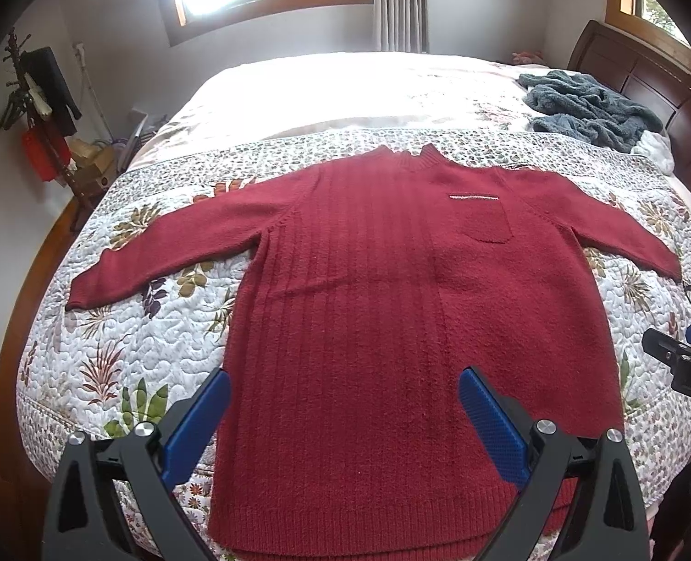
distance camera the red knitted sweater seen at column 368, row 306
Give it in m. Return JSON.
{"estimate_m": 0.300}
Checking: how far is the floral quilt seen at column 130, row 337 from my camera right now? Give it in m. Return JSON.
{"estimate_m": 0.287}
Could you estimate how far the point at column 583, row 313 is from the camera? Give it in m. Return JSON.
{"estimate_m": 0.260}
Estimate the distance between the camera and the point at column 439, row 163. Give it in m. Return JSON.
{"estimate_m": 0.452}
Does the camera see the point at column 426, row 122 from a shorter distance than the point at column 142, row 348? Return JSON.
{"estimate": false}
